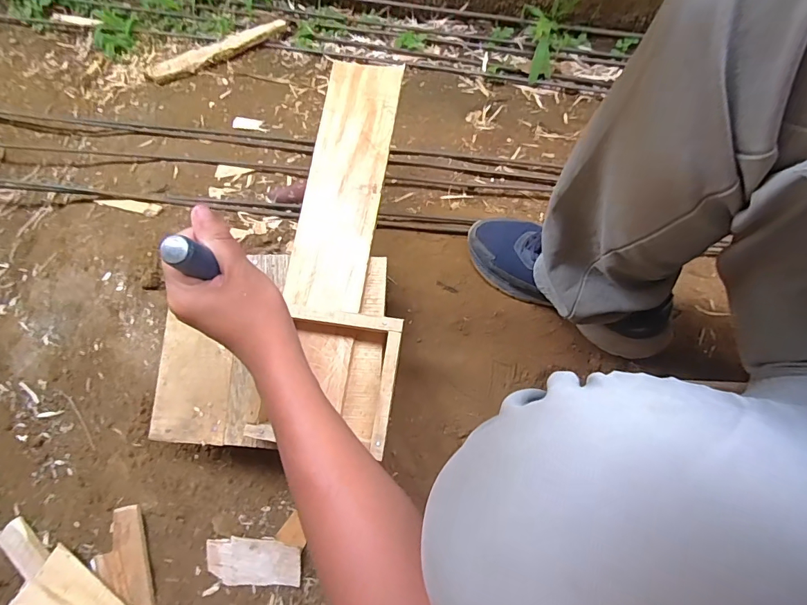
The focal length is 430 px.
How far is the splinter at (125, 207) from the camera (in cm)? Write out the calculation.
Edge pixels: (95, 200), (160, 212)
Physical size ≈ 10.9 cm
Size in pixels = √((160 - 95)² + (212 - 200)²) = 66 px
Distance from the camera = focal length · physical size / size in pixels = 430 · 10.9 / 66 = 71.0 cm
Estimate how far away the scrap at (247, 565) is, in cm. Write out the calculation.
Edge pixels: (206, 560), (301, 563)
Physical size ≈ 12.7 cm
Size in pixels = √((301 - 206)² + (563 - 560)²) = 95 px
Distance from the camera = focal length · physical size / size in pixels = 430 · 12.7 / 95 = 57.5 cm
